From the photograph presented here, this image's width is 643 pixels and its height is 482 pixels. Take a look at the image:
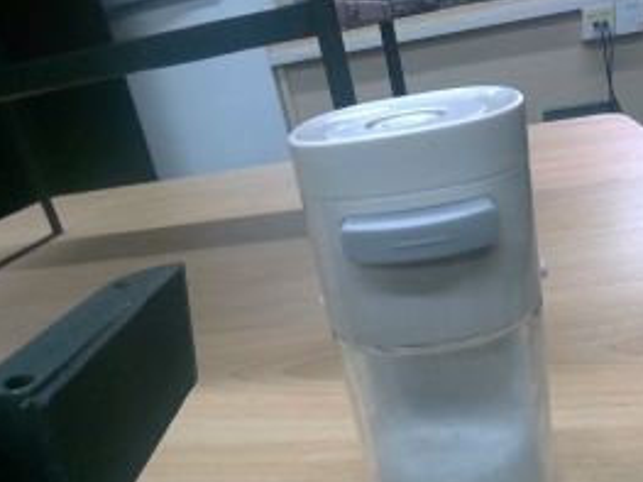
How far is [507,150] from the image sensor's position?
11.9 centimetres

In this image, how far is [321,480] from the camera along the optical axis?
0.190 meters

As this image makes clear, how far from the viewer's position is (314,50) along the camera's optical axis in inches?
65.61

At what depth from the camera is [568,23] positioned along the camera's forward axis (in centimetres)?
144.1

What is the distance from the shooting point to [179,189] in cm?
70.1

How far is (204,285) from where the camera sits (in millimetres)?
387

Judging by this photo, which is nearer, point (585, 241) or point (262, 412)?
point (262, 412)

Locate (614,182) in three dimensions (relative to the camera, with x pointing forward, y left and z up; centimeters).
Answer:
(38.9, -22.8, 4.6)

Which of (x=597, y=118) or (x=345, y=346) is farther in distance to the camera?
(x=597, y=118)

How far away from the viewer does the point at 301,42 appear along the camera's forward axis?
5.519ft

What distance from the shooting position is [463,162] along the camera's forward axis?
0.116 m

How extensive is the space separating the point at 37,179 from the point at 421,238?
1.961 feet

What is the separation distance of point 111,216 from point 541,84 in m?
1.333

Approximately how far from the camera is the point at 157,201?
66.8 centimetres

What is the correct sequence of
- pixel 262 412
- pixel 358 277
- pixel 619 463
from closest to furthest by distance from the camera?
1. pixel 358 277
2. pixel 619 463
3. pixel 262 412

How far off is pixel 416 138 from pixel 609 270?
0.211 meters

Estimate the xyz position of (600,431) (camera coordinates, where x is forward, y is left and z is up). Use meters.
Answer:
(0.175, -0.098, -0.067)

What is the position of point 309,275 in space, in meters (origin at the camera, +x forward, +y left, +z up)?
(0.359, 0.007, -0.023)

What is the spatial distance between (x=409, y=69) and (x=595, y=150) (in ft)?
4.037

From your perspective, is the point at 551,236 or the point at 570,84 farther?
the point at 570,84

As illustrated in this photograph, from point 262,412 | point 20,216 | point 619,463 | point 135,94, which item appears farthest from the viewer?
point 135,94

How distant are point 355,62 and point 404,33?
172 millimetres

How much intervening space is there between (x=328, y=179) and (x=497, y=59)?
159.5 cm
